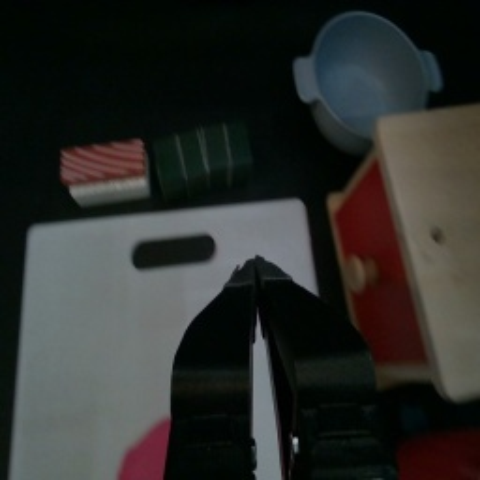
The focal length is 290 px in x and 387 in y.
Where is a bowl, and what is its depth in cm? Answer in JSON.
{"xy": [370, 75], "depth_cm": 35.7}
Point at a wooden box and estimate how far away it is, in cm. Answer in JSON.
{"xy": [441, 207], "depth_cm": 19.5}
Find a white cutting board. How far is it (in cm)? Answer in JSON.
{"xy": [113, 357], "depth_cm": 26.9}
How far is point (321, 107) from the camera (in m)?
0.286
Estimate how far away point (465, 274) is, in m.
0.185
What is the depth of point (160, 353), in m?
0.273
